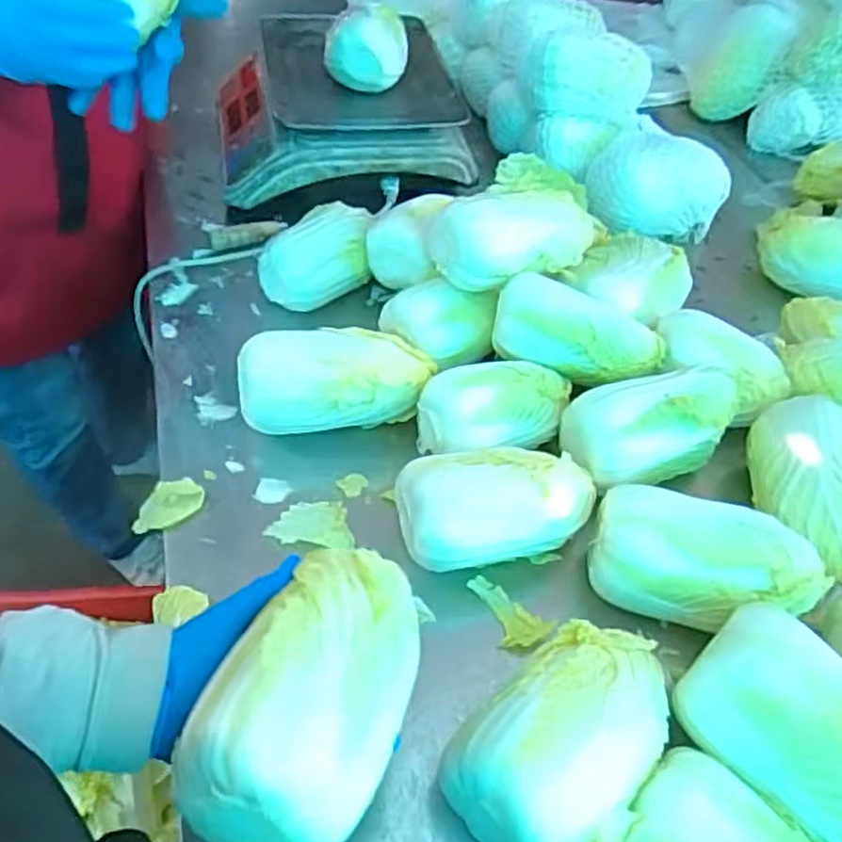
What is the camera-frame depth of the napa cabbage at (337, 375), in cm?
69.6
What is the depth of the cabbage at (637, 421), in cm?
66.8
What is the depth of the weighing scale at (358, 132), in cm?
100.8
